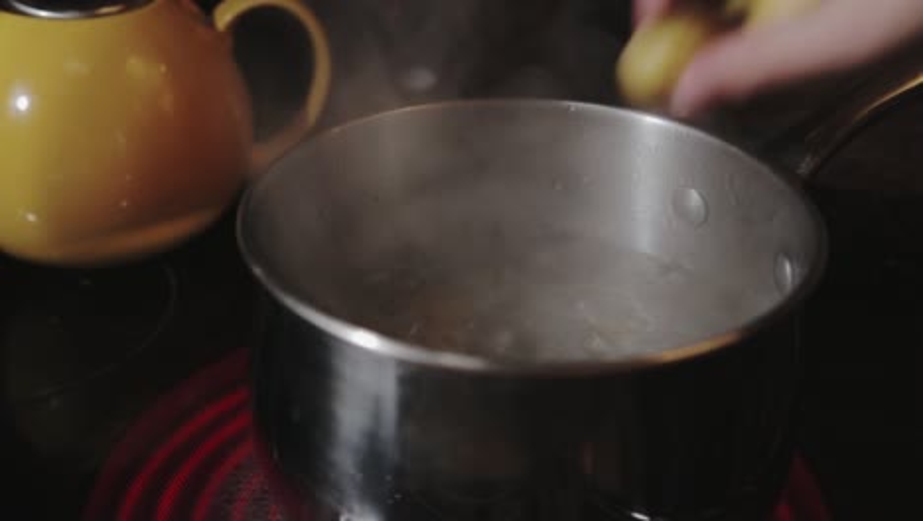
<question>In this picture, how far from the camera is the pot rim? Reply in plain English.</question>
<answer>Looks like 42.3 centimetres.</answer>
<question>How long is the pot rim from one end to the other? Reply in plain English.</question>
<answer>It's 15.6 centimetres long.</answer>
